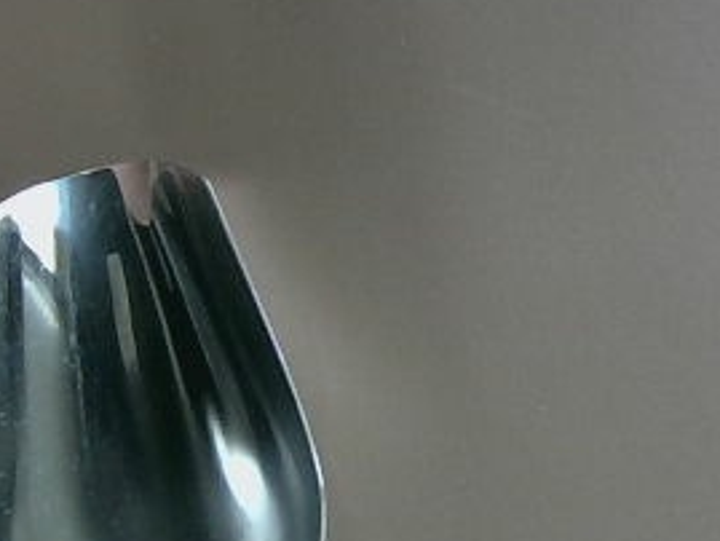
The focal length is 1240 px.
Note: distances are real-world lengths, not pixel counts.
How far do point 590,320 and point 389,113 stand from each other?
0.269 ft

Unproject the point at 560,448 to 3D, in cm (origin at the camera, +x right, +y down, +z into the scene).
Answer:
(5.7, 5.0, 34.9)

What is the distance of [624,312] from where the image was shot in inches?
13.67

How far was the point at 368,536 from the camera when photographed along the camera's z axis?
1.160 feet

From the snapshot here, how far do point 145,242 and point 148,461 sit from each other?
0.197 ft

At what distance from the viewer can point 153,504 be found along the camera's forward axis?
0.34m

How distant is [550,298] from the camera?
349mm

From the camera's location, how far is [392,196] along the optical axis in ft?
1.16

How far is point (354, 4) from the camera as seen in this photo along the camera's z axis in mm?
354

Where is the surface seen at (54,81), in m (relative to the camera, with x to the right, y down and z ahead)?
(-0.087, -0.054, 0.361)

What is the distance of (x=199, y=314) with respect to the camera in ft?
1.13

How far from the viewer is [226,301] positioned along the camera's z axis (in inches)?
13.46

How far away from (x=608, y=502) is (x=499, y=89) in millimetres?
121

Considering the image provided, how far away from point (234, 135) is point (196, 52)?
0.086 ft

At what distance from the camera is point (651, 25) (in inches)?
13.65

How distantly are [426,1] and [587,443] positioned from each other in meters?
0.13

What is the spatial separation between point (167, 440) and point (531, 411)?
0.330ft

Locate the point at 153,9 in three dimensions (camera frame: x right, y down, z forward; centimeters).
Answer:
(-5.9, -7.5, 35.9)
